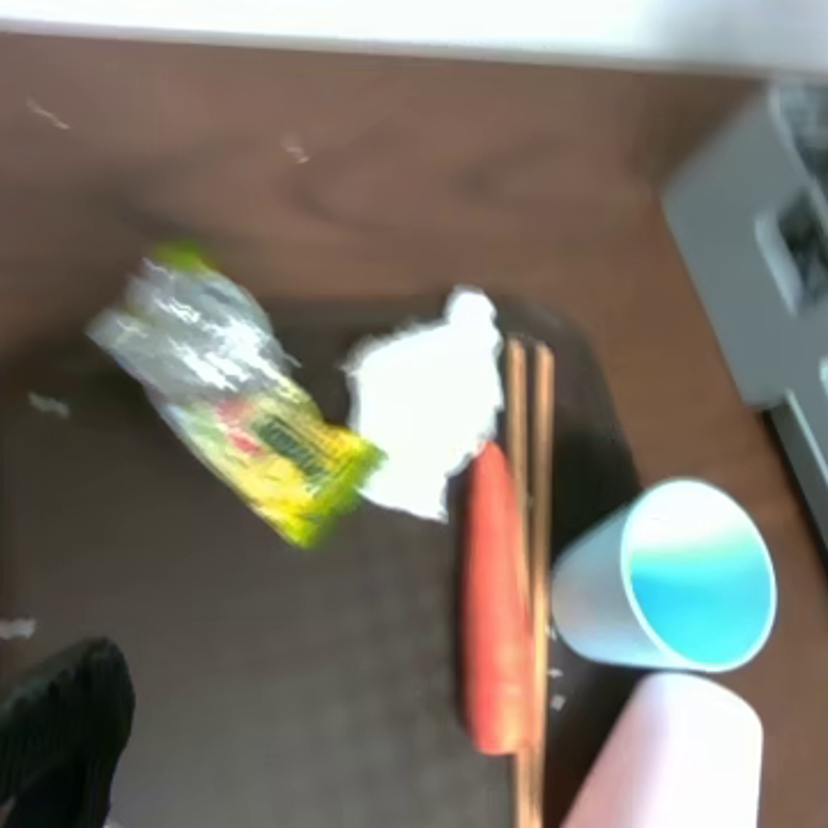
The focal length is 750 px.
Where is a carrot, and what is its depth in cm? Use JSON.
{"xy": [497, 656], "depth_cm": 31.6}
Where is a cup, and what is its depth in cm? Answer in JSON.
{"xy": [661, 578], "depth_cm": 34.9}
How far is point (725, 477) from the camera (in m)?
0.444
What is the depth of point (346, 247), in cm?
39.1
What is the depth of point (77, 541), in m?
0.287
